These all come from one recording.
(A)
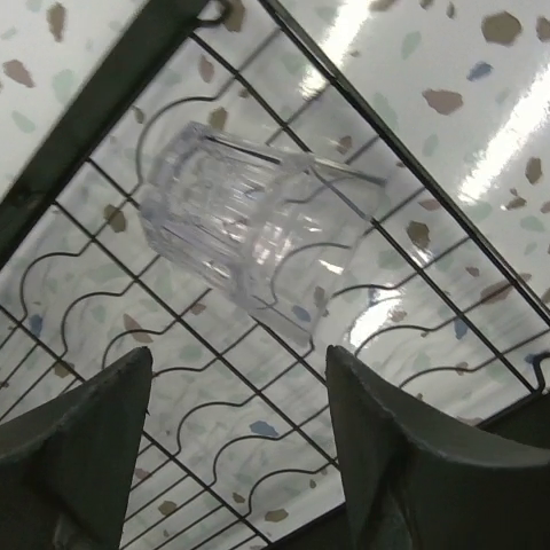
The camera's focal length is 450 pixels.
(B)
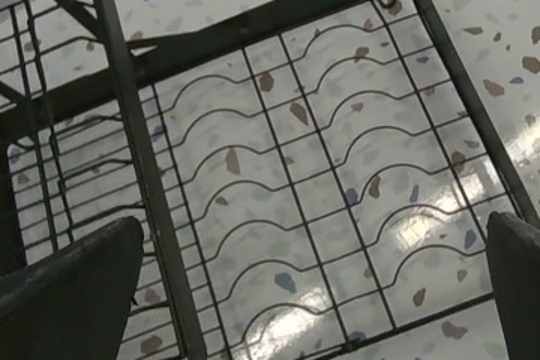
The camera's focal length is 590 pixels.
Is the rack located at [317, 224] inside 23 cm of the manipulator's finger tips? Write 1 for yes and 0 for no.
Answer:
0
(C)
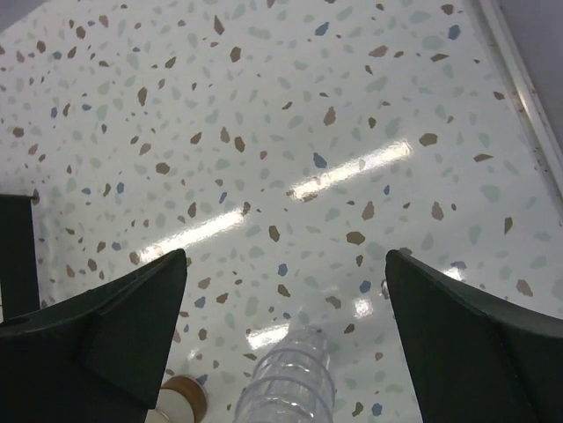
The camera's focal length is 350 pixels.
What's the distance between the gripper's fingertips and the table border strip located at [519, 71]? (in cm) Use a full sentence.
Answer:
From the fingertips, the distance to the table border strip located at [519, 71] comes to 37.7 cm.
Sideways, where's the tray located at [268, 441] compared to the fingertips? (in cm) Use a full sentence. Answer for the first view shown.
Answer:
I need to move sideways to line up with the tray located at [268, 441], and the move is 1.2 cm to the right.
